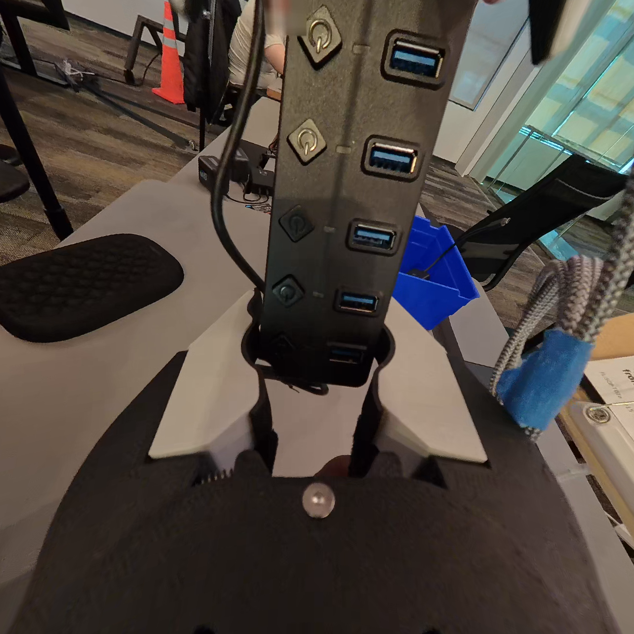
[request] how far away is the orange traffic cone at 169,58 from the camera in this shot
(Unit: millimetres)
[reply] It's about 2586 millimetres away.
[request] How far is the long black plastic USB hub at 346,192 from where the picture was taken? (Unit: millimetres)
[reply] Its depth is about 79 millimetres.
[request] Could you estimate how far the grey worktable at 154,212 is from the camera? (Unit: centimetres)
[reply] Roughly 45.7 centimetres.
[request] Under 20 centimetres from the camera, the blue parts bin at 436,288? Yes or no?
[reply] no
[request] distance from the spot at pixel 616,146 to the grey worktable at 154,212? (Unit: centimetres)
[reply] Best guess: 685.2 centimetres.
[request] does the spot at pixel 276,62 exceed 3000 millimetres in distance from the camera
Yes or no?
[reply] no
